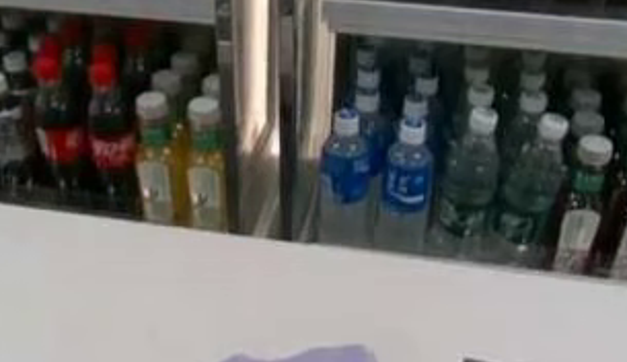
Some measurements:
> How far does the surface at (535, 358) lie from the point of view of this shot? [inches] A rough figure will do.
9in
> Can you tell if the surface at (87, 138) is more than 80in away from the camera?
nope
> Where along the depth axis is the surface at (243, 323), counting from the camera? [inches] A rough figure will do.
10in
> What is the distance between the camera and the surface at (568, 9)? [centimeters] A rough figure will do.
74cm
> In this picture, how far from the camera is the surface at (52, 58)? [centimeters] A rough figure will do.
91cm
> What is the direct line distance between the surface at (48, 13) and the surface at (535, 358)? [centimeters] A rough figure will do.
102cm
